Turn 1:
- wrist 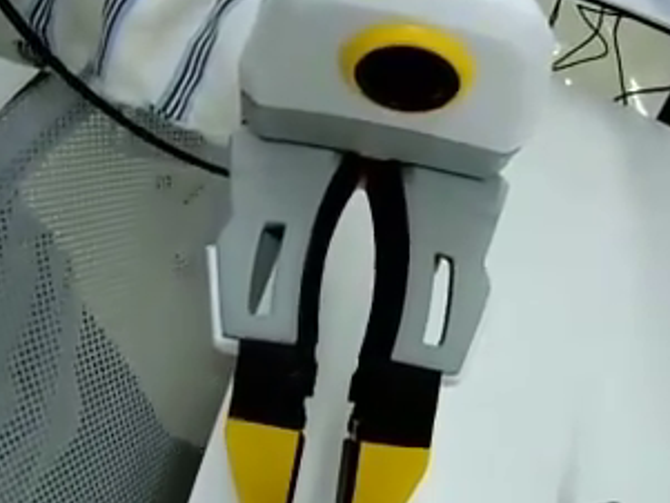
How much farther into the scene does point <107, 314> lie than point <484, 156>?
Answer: about 5.2 inches
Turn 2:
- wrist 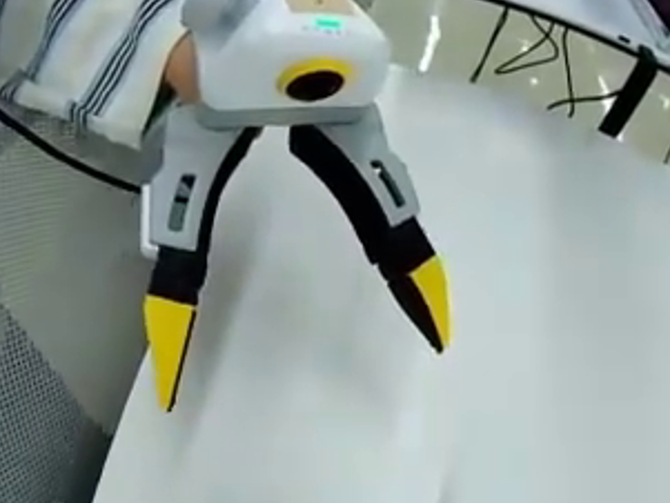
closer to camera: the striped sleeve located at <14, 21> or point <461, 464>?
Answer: the striped sleeve located at <14, 21>
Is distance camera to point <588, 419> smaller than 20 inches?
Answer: yes
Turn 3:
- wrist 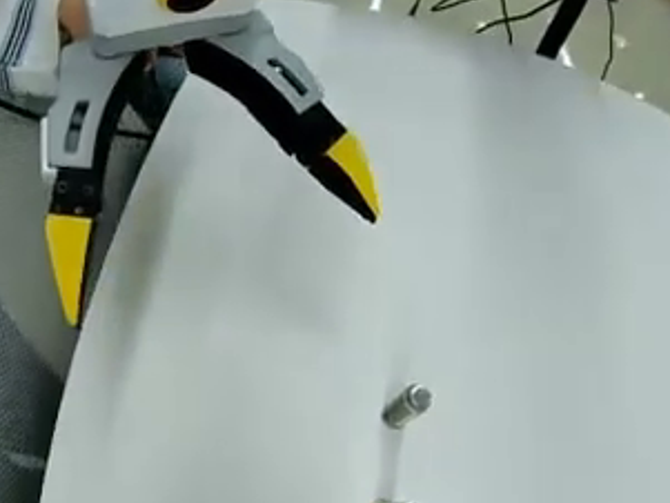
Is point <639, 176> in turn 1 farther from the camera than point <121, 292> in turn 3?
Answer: yes
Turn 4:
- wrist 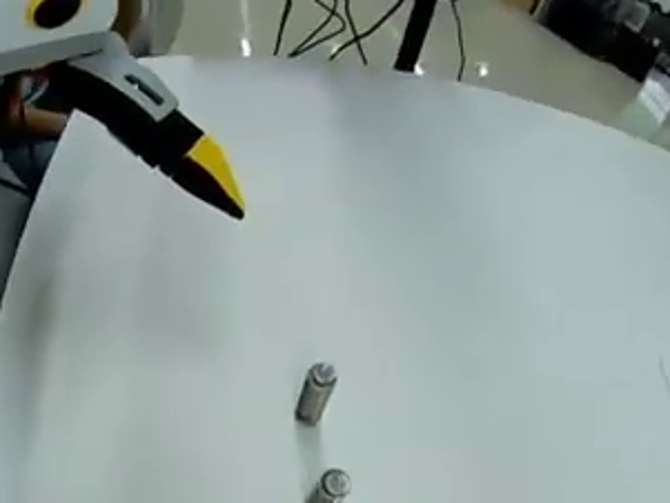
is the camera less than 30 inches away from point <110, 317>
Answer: yes
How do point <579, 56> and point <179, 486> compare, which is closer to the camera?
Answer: point <179, 486>
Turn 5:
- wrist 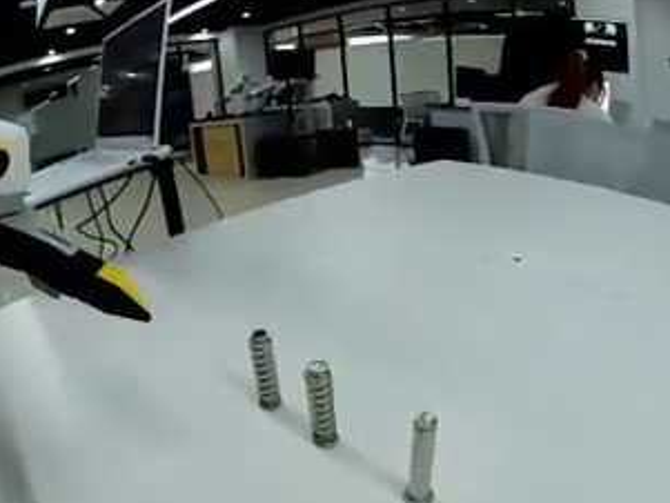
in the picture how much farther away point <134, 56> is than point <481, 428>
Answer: about 16.7 inches
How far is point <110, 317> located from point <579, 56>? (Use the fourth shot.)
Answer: about 182.8 inches
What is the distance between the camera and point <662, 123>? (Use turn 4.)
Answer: about 131.9 inches
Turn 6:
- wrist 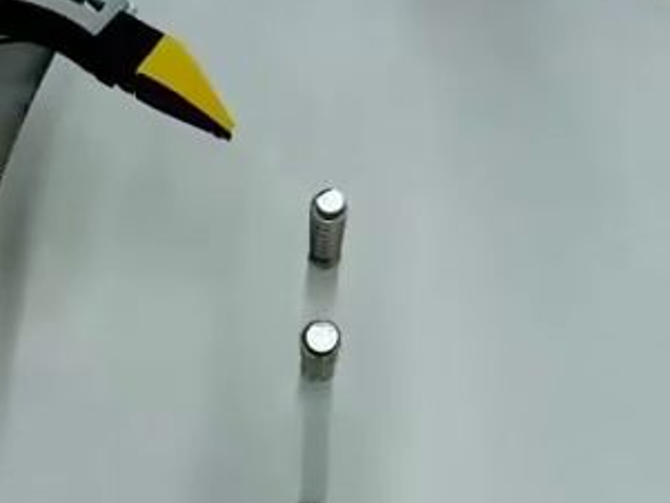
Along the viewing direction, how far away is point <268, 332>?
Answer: about 8.9 inches
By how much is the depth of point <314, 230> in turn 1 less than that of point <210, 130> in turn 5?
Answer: 196.3 inches
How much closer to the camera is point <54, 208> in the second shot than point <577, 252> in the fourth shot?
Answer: 7.0 inches
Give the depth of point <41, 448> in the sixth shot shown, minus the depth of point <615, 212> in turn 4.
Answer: -13.2 inches
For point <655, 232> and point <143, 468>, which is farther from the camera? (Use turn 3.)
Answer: point <655, 232>
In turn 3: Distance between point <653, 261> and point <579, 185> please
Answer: about 4.1 inches
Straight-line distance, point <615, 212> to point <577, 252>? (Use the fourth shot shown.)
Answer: about 5.7 inches
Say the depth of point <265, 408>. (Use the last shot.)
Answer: about 8.3 inches
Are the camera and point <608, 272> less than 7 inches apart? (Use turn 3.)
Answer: no
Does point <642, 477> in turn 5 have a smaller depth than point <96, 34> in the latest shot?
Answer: no
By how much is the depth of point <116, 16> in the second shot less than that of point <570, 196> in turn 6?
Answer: 2.4 inches
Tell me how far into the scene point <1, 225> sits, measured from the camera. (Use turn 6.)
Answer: about 9.6 inches
